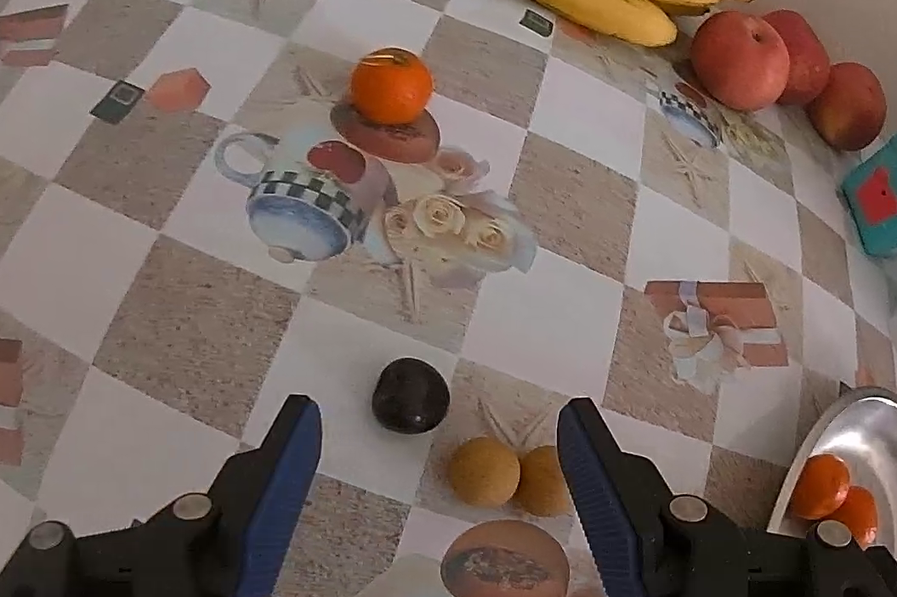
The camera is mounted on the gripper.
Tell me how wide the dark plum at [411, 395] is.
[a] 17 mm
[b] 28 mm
[b] 28 mm
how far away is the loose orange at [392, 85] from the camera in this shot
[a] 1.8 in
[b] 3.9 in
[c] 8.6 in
[c] 8.6 in
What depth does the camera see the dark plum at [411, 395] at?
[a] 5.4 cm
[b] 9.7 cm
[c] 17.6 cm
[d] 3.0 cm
[c] 17.6 cm
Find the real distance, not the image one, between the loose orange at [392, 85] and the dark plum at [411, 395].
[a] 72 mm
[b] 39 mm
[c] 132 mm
[c] 132 mm
